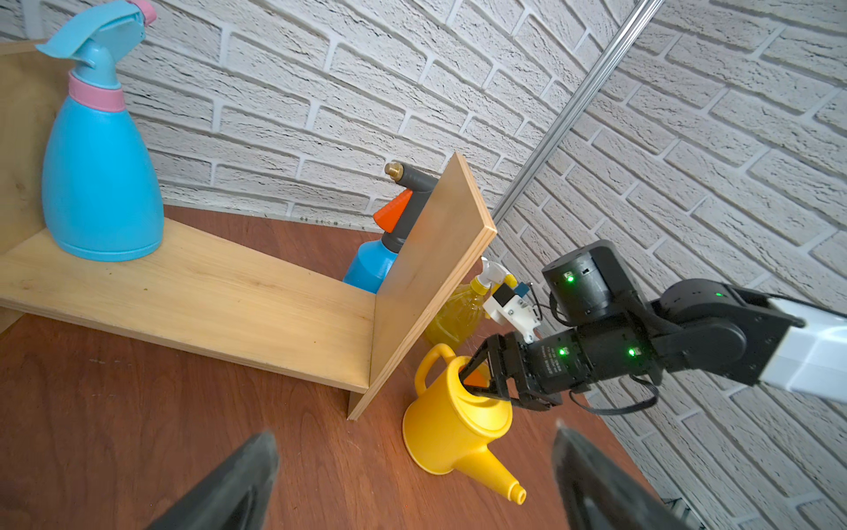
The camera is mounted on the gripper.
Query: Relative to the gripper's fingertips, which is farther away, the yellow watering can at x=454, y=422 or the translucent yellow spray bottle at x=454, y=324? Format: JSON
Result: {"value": "translucent yellow spray bottle"}
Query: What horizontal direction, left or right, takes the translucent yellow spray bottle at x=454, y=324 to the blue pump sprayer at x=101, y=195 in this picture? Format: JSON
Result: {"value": "left"}
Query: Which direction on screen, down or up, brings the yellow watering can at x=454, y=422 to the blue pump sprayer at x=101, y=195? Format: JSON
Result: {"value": "up"}
